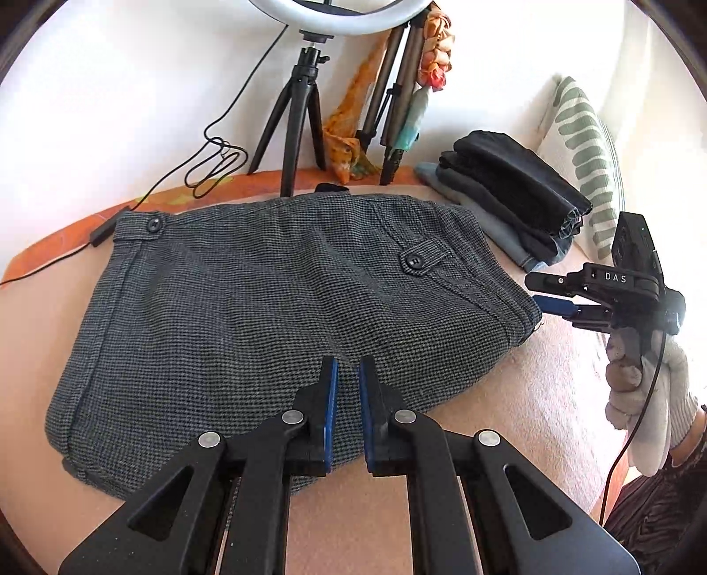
* **the surface at (227,304) observed depth:** 7.2 inches
* **measured depth of the surface at (217,153):** 12.2 inches
* **the surface at (469,370) observed depth:** 7.0 inches
* **range to the surface at (292,427):** 2.9 inches
* **closest to lens, the surface at (390,144) or the surface at (173,139):** the surface at (173,139)
* **the surface at (173,139) → the surface at (227,304) length:** 10.6 inches
* **d(the surface at (217,153), the surface at (292,427)):** 14.6 inches
